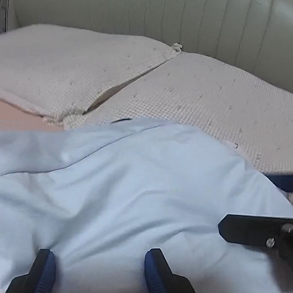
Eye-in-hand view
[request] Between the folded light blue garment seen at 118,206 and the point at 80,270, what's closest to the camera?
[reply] The point at 80,270
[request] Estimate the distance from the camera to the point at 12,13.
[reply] Around 87 cm
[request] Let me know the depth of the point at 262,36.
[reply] Around 51 cm
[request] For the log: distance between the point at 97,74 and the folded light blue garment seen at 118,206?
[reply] Around 40 cm
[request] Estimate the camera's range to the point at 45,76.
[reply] Around 48 cm
